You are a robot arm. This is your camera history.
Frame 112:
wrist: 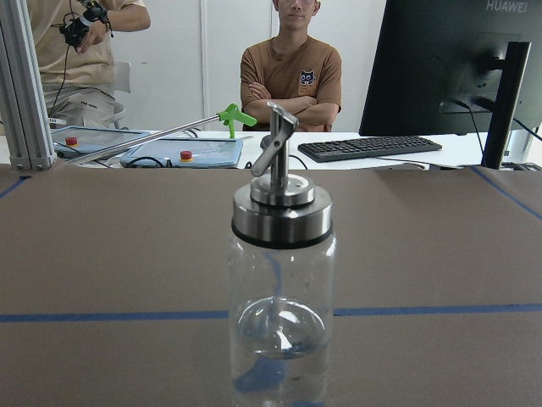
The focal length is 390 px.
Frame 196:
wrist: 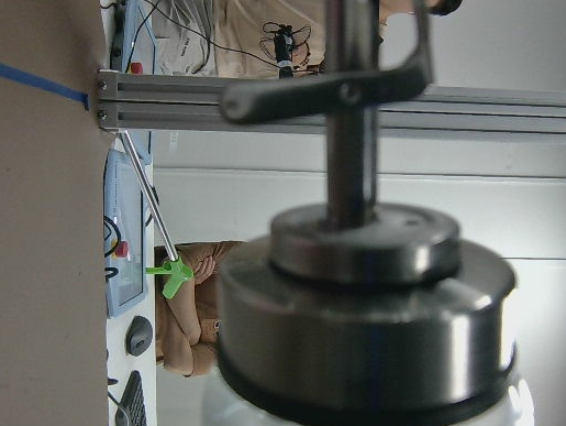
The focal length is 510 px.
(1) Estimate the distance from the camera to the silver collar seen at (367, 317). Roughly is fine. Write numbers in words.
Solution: one hundred eighty-five millimetres
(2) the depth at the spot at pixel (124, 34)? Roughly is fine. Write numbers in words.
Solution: nine hundred sixty-five millimetres
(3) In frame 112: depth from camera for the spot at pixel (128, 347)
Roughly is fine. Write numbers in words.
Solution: three hundred twenty-two millimetres
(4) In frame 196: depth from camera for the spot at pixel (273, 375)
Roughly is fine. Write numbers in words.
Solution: two hundred one millimetres
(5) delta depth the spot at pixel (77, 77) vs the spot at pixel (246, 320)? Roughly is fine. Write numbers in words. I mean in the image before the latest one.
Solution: one thousand three hundred ninety-two millimetres
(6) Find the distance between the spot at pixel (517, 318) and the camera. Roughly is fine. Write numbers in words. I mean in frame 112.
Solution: three hundred seventy-one millimetres
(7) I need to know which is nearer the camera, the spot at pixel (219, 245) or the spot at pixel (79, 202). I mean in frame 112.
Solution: the spot at pixel (219, 245)
